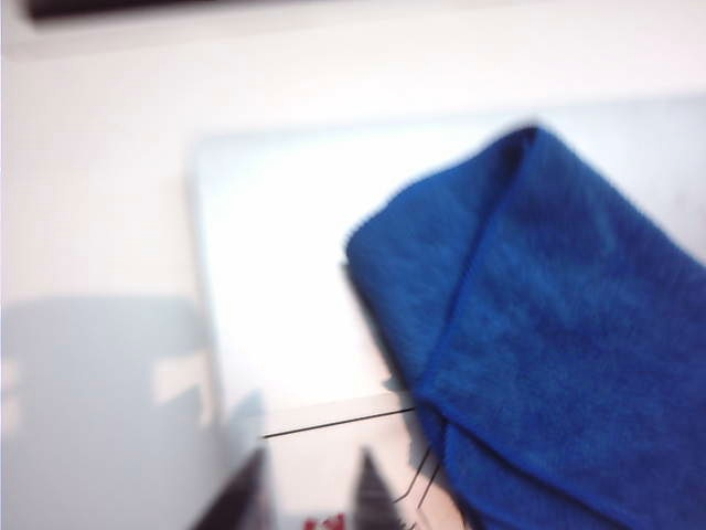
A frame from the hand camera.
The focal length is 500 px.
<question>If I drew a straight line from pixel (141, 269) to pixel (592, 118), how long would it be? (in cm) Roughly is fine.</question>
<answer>roughly 24cm</answer>
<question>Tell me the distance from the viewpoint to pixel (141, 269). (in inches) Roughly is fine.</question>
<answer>roughly 9in</answer>
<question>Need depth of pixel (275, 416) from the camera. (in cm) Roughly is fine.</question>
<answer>roughly 21cm</answer>
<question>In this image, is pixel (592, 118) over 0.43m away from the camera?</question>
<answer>no</answer>
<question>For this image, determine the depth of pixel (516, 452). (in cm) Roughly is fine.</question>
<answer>roughly 20cm</answer>
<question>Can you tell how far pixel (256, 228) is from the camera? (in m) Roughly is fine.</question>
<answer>roughly 0.23m</answer>
